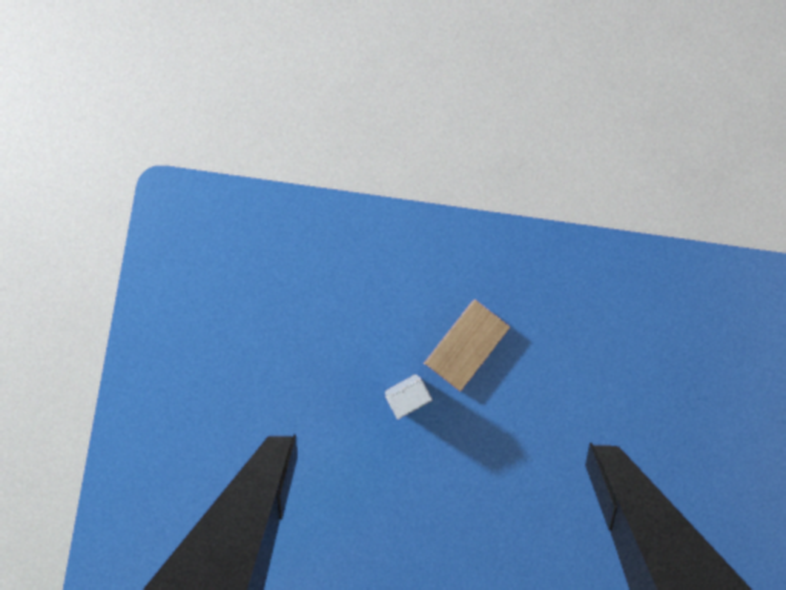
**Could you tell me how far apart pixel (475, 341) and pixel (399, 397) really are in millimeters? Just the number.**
74

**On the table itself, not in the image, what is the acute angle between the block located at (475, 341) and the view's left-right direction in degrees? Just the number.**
52

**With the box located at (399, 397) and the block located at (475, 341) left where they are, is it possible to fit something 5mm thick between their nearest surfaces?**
Yes

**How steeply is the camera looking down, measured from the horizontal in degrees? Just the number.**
85

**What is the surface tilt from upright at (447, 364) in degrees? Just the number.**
90

